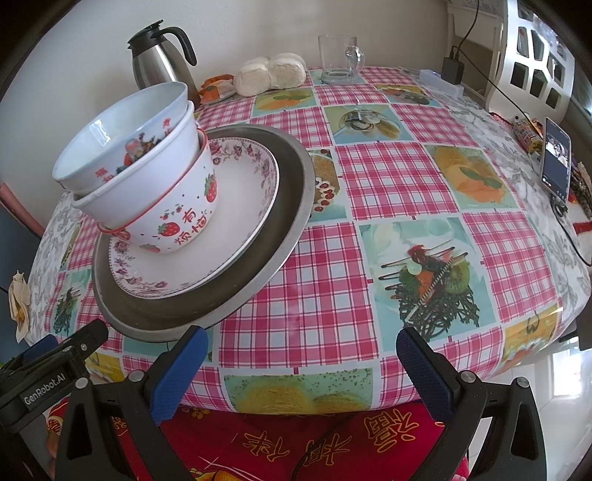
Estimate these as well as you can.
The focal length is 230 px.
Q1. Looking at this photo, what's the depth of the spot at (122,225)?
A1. 11.5 centimeters

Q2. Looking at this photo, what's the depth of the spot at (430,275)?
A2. 17.0 centimeters

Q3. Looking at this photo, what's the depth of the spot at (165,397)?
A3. 6.0 centimeters

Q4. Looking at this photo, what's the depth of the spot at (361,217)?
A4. 20.7 centimeters

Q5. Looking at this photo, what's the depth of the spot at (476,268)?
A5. 16.5 centimeters

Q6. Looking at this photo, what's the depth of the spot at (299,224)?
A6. 13.9 centimeters

